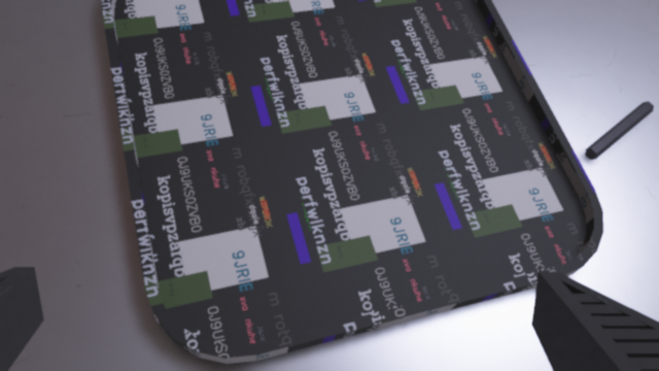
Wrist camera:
Prompt: How far does the surface at column 632, row 55 sit from the tray near column 336, row 167?
A. 27.6 inches
B. 10.3 inches
C. 16.9 inches
D. 45.1 inches
Response: B

Prompt: Along the viewing direction, how far away is the surface at column 54, row 109?
A. 5.2 inches
B. 14.7 inches
C. 8.7 inches
Response: B

Prompt: Camera-to-surface at column 415, row 205 range?
A. 2.6 inches
B. 8.2 inches
C. 4.6 inches
D. 14.6 inches
Response: D

Prompt: Estimate the distance that separates the surface at column 351, row 197 and the surface at column 370, row 47.
A. 1.8 inches
B. 2.9 inches
C. 4.8 inches
Response: C

Prompt: depth of the tray near column 336, row 167
A. 4.2 inches
B. 14.8 inches
C. 7.9 inches
Response: B

Prompt: Which one's further back, the surface at column 351, row 197 or the surface at column 632, row 55?
A. the surface at column 351, row 197
B. the surface at column 632, row 55
Response: B

Prompt: Which is closer: the surface at column 370, row 47, the surface at column 296, row 262?
A. the surface at column 296, row 262
B. the surface at column 370, row 47
Response: A

Prompt: the depth at the surface at column 261, row 329?
A. 6.4 inches
B. 1.6 inches
C. 3.2 inches
D. 12.7 inches
Response: D

